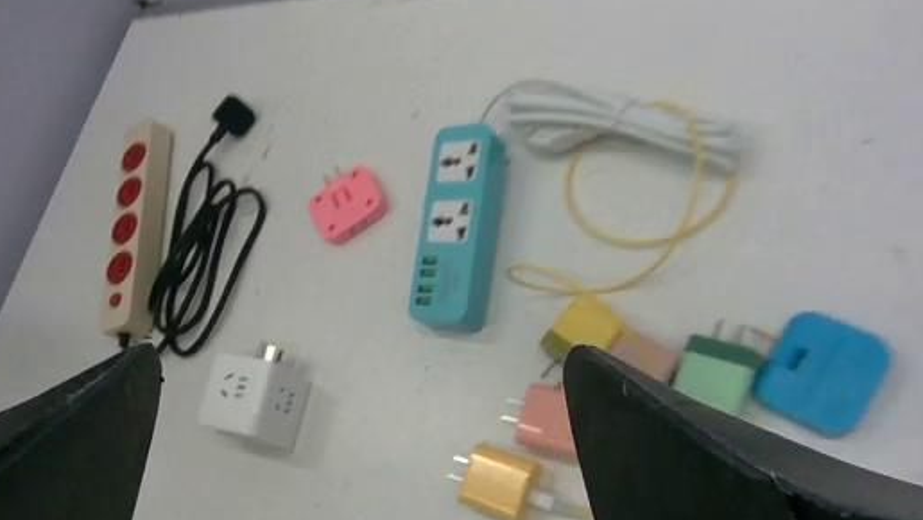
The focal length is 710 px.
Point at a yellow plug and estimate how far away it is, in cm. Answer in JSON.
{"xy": [586, 321], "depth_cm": 47.1}
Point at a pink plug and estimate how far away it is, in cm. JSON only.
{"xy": [350, 203], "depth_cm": 61.7}
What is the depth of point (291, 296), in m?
0.625
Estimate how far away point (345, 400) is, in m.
0.560
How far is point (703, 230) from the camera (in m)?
0.485
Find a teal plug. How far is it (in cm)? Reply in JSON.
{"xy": [721, 361], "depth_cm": 42.3}
